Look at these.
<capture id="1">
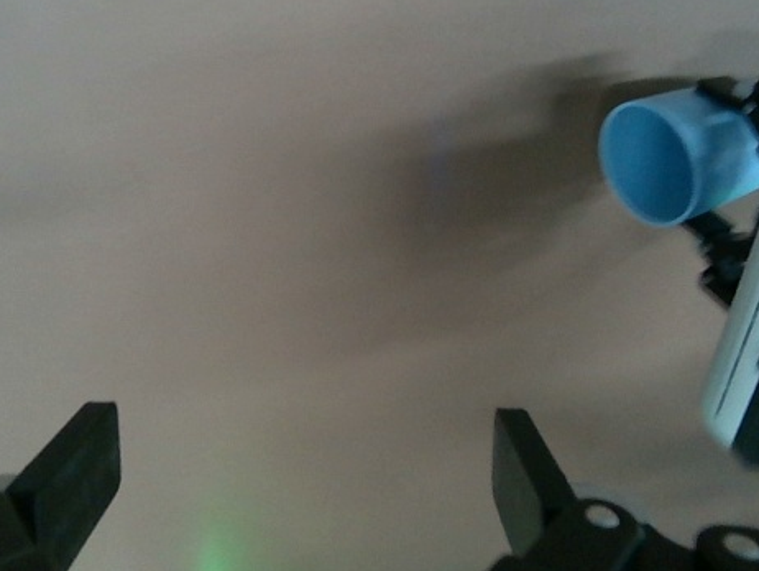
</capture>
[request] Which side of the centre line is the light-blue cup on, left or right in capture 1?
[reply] Right.
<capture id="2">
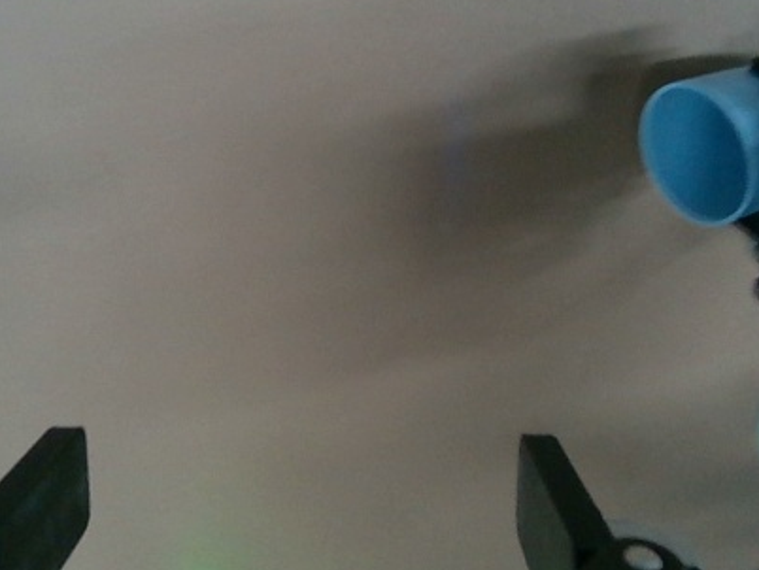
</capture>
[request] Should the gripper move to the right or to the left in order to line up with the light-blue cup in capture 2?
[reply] Right.
